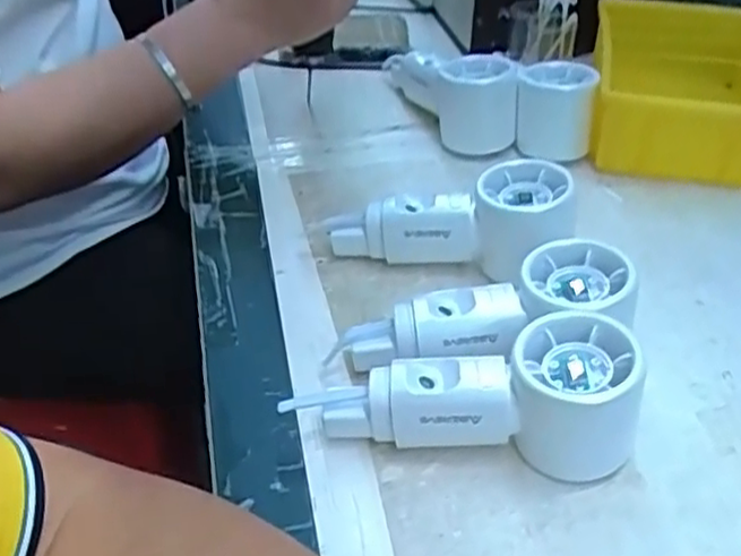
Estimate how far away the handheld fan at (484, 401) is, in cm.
35.4
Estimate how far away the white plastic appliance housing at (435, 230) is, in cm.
47.3
